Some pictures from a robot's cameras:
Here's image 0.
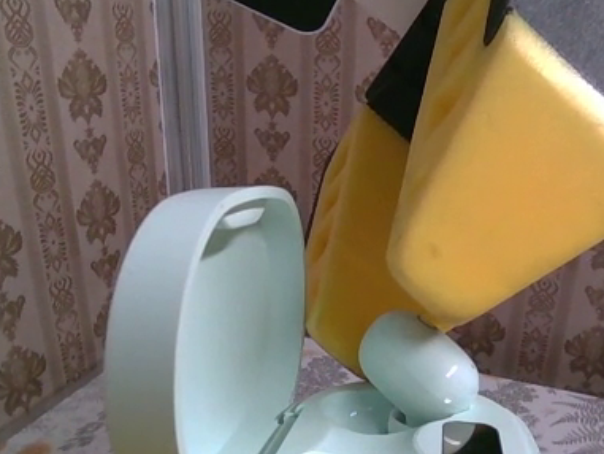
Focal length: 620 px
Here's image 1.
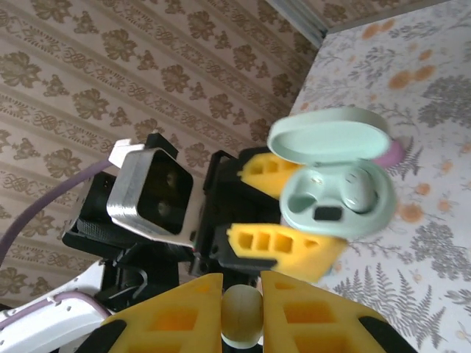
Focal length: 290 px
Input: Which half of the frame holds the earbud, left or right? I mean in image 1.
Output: right
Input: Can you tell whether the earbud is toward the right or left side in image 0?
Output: right
